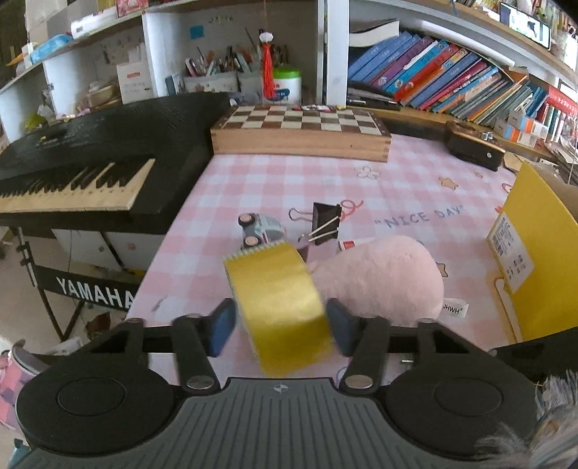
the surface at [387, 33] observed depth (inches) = 15.2
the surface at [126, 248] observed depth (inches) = 37.3
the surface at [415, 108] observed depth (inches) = 20.6
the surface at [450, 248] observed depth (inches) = 10.3
